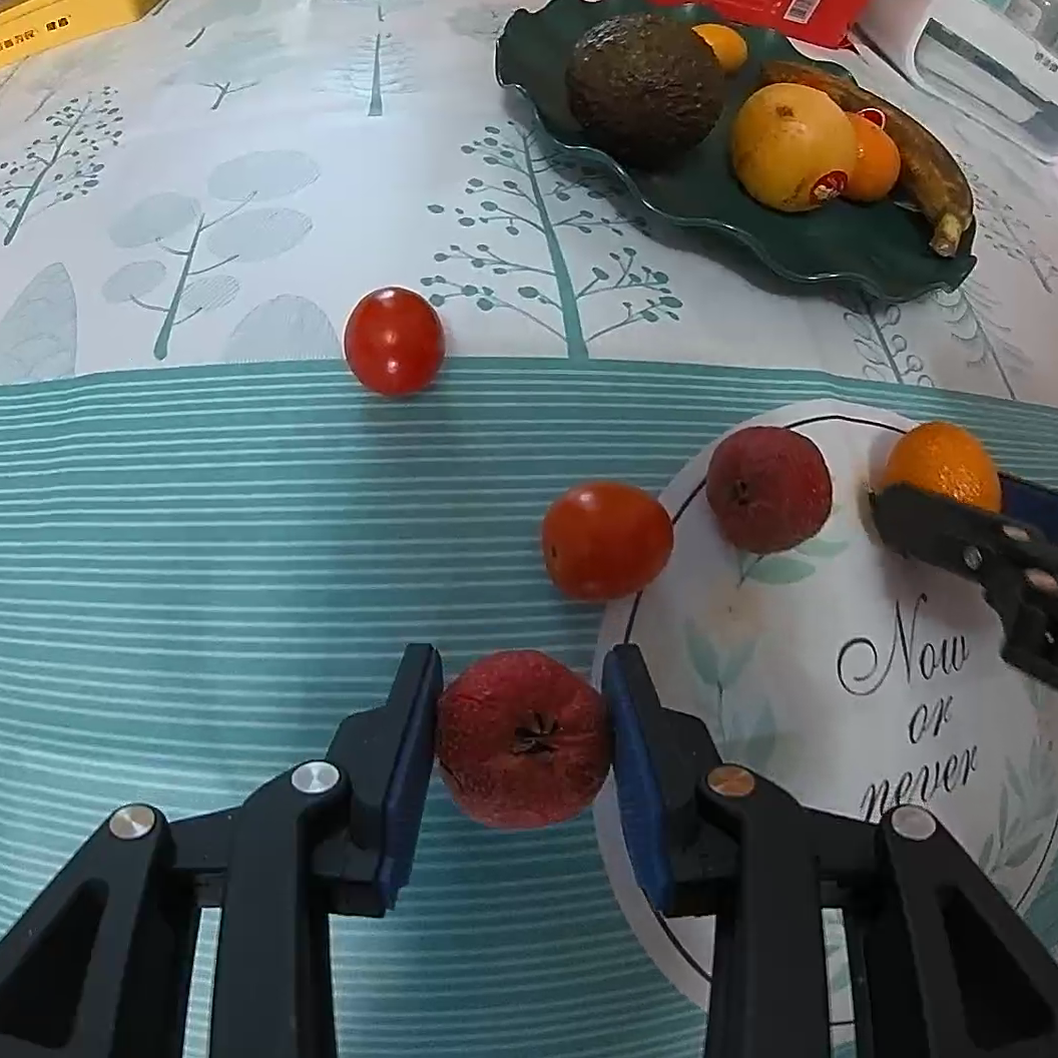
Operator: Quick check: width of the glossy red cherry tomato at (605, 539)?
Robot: About 3.0 cm.
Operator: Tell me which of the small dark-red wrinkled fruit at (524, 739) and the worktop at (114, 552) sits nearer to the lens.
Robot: The small dark-red wrinkled fruit.
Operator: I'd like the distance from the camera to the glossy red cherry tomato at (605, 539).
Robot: About 13.2 cm.
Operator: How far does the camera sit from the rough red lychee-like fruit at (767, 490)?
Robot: About 14.0 cm.
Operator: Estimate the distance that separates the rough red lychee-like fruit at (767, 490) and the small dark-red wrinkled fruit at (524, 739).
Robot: About 8.5 cm.
